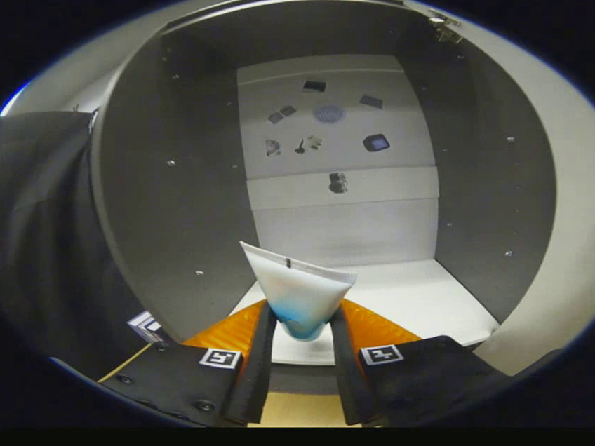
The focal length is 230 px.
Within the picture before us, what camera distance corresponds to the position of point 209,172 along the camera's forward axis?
0.326 meters

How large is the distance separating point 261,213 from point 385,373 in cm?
43.2

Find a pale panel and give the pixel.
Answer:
(575, 192)

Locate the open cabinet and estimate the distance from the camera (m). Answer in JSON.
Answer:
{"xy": [161, 171], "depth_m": 0.225}

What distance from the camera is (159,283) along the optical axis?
0.674 feet

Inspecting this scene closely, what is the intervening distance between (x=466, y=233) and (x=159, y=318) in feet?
1.441

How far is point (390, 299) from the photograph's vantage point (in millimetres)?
310

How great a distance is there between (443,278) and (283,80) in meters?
0.546

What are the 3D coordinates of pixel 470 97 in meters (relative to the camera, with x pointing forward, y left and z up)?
(0.200, -0.240, 0.201)

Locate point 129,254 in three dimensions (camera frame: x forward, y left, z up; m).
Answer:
(0.173, 0.159, -0.034)

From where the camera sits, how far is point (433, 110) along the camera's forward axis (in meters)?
0.323

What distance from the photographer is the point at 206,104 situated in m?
0.310

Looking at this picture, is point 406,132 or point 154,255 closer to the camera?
point 154,255

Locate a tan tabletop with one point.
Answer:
(295, 413)

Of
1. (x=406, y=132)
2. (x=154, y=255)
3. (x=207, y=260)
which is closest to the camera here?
(x=154, y=255)

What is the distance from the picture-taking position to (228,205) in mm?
378

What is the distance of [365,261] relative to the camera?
1.502 feet

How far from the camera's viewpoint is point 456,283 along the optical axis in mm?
309

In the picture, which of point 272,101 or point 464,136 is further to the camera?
point 272,101

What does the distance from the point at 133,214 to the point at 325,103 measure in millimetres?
403
